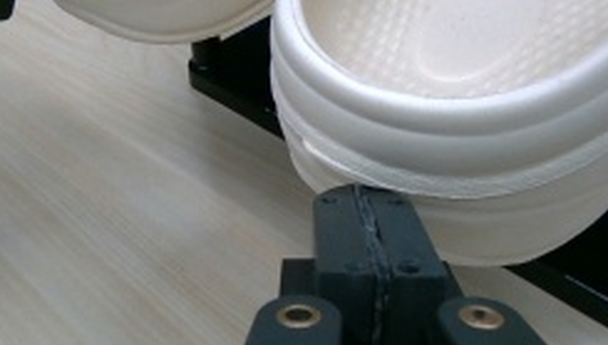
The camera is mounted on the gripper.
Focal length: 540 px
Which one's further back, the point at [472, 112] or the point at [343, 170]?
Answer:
The point at [343, 170]
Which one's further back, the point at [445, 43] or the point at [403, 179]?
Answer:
The point at [445, 43]
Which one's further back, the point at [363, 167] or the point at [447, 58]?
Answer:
The point at [447, 58]
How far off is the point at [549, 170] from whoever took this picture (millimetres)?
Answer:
92 mm
